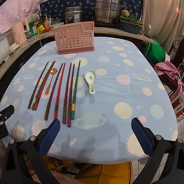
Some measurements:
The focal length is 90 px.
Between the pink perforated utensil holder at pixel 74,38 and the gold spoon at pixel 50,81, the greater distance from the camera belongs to the pink perforated utensil holder.
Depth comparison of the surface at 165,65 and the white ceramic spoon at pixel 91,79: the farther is the surface at 165,65.
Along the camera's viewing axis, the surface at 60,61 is 0.348m out.
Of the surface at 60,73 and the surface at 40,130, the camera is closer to the surface at 40,130.
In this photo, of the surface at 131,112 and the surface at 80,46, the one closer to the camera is the surface at 131,112.
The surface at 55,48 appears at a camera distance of 0.460m.
